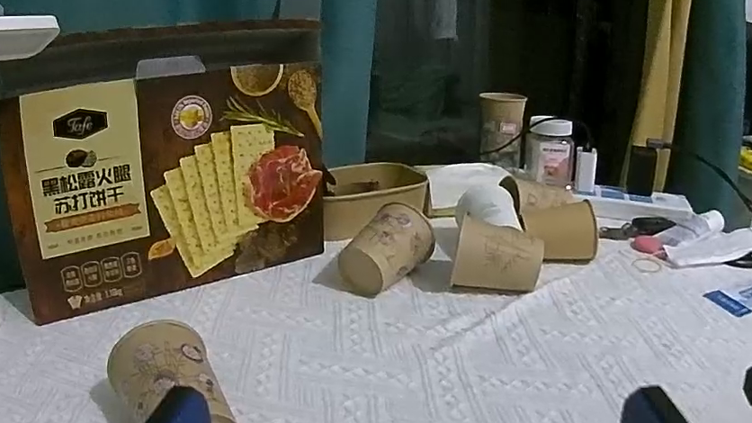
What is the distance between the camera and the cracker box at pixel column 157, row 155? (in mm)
464
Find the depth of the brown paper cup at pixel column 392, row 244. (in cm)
52.2
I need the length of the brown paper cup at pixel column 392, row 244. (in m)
0.102
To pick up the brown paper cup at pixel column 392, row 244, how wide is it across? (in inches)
2.3
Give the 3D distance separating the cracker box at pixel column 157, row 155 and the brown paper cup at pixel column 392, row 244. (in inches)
9.3
